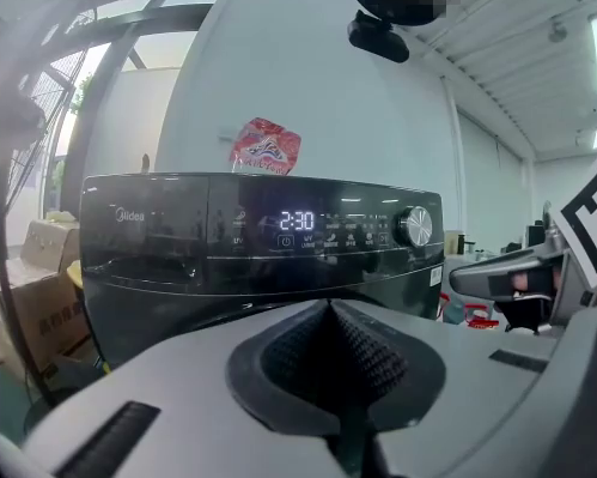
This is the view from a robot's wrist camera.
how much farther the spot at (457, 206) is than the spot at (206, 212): 1.144 meters
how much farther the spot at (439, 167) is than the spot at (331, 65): 0.310 meters
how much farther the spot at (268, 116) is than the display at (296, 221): 0.705 meters
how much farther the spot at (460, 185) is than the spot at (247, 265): 1.106 meters
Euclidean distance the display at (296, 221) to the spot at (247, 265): 0.076 meters
